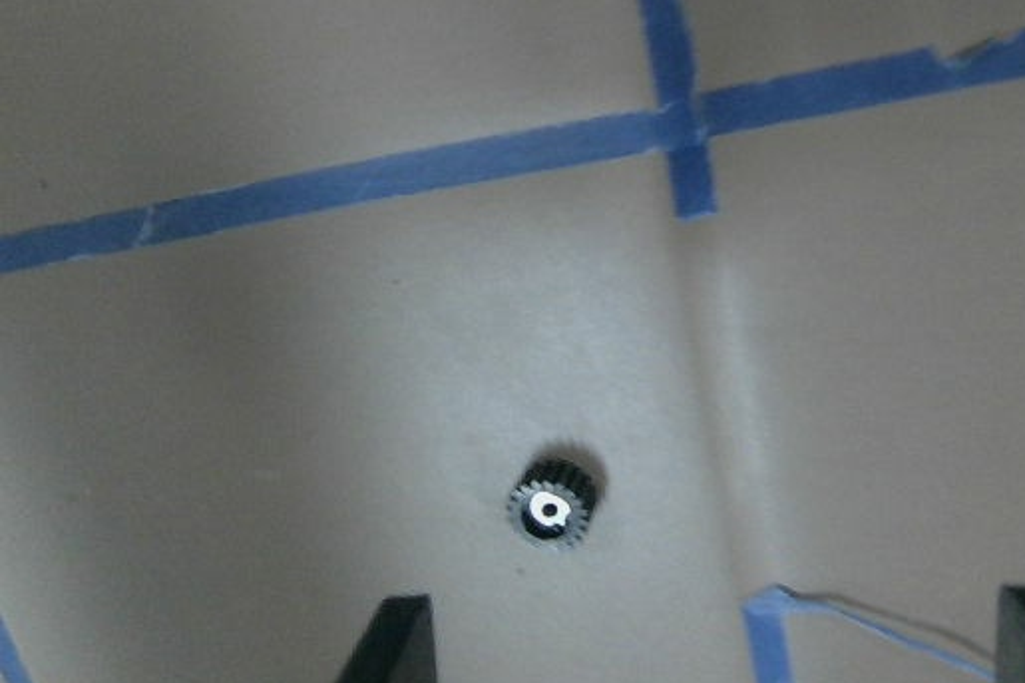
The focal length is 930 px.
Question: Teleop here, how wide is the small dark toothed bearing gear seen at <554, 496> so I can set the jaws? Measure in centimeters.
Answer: 2.0

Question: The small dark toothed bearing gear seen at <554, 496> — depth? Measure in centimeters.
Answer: 23.5

